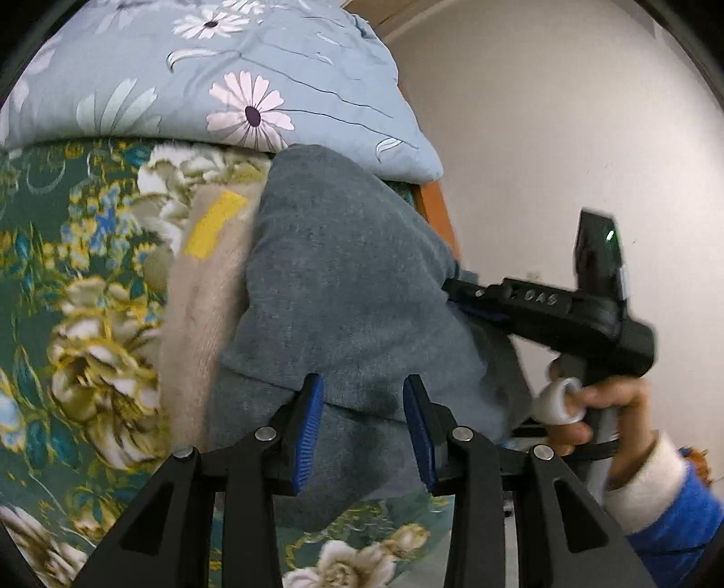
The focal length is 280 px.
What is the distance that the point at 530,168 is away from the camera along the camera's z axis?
1.206 meters

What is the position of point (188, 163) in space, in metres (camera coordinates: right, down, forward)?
(-0.219, -0.185, 0.269)

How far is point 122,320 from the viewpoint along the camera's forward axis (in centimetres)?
20.4

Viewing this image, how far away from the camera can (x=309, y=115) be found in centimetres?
34.2

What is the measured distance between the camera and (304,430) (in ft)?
0.261

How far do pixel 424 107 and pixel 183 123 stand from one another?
6.856 feet

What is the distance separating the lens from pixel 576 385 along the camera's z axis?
13.0 centimetres

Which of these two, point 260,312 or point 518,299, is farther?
point 518,299

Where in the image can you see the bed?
[77, 289]

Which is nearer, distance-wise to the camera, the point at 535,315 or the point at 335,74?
the point at 535,315

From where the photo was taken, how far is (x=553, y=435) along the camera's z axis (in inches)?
5.29

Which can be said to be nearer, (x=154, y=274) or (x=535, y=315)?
(x=535, y=315)

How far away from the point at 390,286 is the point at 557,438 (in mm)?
146

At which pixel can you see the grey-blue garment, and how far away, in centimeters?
(344, 280), 11.7 centimeters

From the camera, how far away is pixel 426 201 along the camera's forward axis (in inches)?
22.38

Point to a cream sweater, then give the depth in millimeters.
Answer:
(203, 289), 119 millimeters

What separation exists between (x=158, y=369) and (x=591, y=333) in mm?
353

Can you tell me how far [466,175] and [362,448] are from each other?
5.923ft

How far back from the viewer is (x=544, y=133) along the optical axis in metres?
1.087

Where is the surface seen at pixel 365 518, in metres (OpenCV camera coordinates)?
(0.008, 0.319, 0.336)
